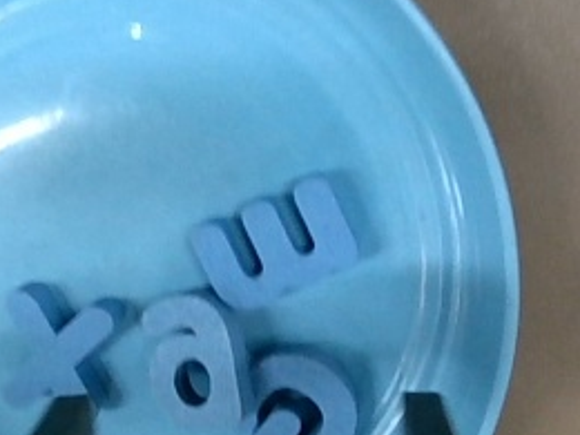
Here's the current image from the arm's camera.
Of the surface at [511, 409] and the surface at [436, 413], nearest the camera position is the surface at [436, 413].
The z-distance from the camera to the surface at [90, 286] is 230 mm.
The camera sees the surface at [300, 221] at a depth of 217 mm.
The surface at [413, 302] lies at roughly 213 mm from the camera.
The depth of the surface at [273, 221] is 213 mm.
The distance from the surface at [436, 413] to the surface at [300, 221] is 78 mm.
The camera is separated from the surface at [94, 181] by 223 mm.
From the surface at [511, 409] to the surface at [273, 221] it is 78 mm.
